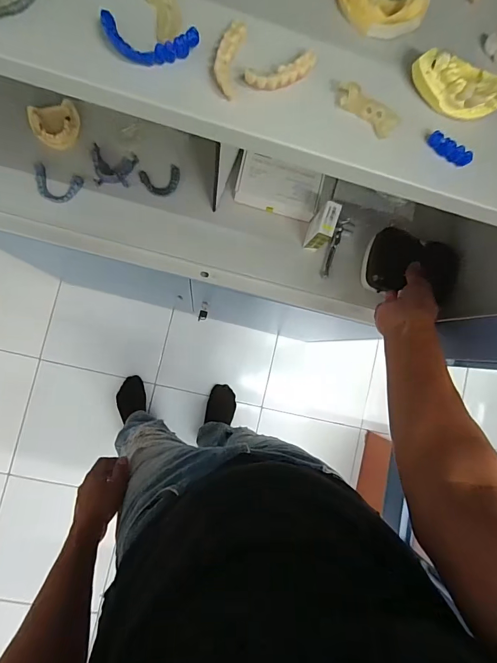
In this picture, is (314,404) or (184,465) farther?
(314,404)

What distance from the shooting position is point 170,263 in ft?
2.042

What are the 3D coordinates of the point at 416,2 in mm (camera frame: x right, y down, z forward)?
(107, -210, 238)

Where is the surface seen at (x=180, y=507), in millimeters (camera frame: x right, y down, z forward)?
(-84, 219, 463)

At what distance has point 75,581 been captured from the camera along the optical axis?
45.3cm

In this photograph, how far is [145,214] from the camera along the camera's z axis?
59.2cm

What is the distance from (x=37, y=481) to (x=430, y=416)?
1371 millimetres

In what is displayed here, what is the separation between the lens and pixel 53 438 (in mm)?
1337

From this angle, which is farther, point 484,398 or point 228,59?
point 484,398

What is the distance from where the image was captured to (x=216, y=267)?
0.639m

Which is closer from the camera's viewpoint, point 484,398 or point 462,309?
point 462,309

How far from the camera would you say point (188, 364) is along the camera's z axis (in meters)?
1.290

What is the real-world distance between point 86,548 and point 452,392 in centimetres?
49.9

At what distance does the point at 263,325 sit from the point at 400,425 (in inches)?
37.52

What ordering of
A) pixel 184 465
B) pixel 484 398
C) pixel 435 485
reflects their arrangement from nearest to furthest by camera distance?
pixel 435 485
pixel 184 465
pixel 484 398

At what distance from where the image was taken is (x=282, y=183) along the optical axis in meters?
0.608

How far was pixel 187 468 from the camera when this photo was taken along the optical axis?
0.546 meters

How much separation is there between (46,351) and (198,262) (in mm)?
914

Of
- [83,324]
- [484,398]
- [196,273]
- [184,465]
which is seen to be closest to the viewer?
[184,465]

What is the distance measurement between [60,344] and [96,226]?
33.67 inches

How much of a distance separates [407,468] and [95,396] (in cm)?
128.3

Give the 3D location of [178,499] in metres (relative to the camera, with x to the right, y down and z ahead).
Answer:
(-0.089, 0.213, 0.471)

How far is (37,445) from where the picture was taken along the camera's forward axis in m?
1.299
